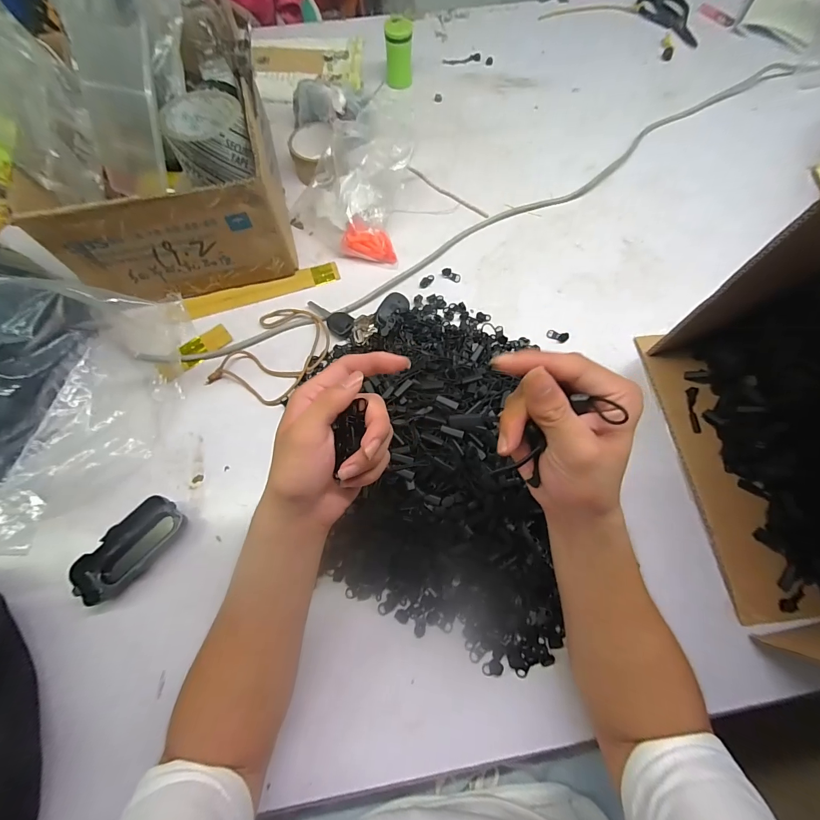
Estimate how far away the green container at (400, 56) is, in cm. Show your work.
Opposite edges: (398, 15), (398, 89)
Real size ≈ 13.2 cm
Apparent size = 89 − 15 = 74 px
Focal length ≈ 380 px
Distance from the camera = focal length × real size ÷ apparent size = 380 × 13.2 ÷ 74 = 67.8 cm
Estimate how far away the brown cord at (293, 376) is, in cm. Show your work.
Opposite edges: (206, 383), (325, 320)
Real size ≈ 17.5 cm
Apparent size = √((325 − 206)² + (383 − 320)²) = 135 px
Distance from the camera = focal length × real size ÷ apparent size = 380 × 17.5 ÷ 135 = 49.3 cm
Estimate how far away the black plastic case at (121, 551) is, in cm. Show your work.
Opposite edges: (76, 597), (175, 503)
Real size ≈ 14.2 cm
Apparent size = √((175 − 76)² + (597 − 503)²) = 137 px
Distance from the camera = focal length × real size ÷ apparent size = 380 × 14.2 ÷ 137 = 39.4 cm
